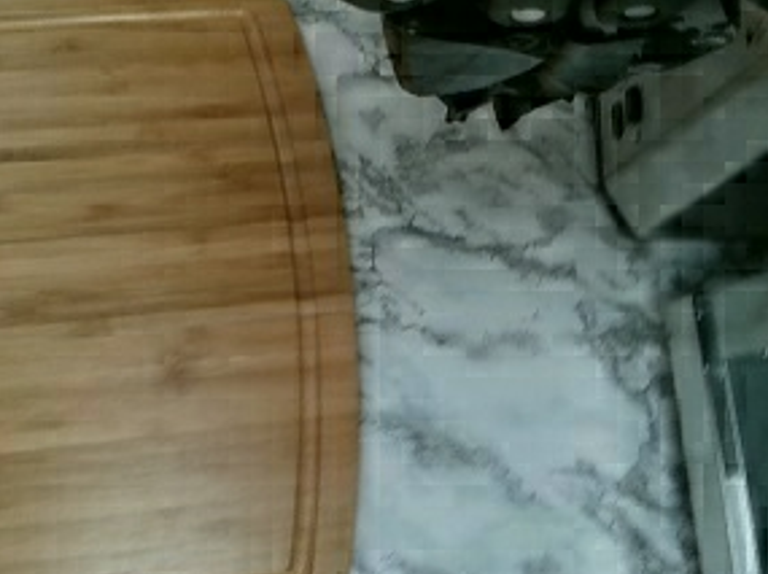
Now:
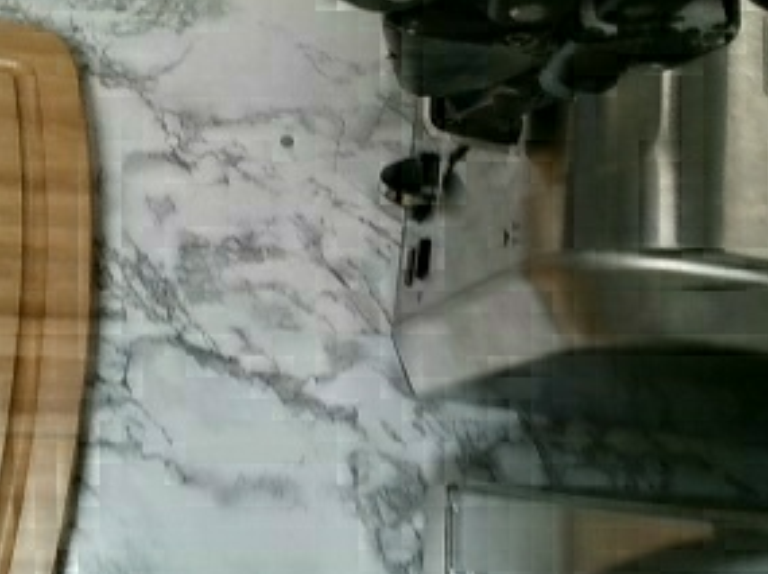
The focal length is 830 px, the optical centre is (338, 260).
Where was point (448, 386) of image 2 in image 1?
[681, 210]
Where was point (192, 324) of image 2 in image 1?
[419, 213]
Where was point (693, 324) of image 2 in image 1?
out of view
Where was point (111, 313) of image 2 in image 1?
[350, 213]
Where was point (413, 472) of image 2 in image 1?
[635, 311]
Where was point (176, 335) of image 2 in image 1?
[408, 223]
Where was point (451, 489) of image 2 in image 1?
[697, 294]
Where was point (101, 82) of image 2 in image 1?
[302, 20]
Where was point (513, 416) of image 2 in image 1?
[718, 247]
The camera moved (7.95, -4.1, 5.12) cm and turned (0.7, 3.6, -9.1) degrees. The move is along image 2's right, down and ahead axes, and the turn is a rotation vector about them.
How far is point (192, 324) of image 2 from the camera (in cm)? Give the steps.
Match in image 1: (419, 213)
Lens distortion: small
With the camera's turn undone = (419, 213) rotated by (-0.7, -3.6, 9.1) degrees = (372, 233)
Shift in x = 372 - 192 = 180 px
Pixels from centre = 372 - 338 = 34 px
Depth = (focal length * move right - pixels from centre * move ahead) / shift = (830 * 7.95 - 34 * 5.12) / 180 = (6598.5 - 174.08) / 180 = 6424.42 / 180 = 35.7 cm
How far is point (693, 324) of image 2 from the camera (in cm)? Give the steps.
Match in image 1: out of view, so can't triangulate
Depth ~ 20.2 cm
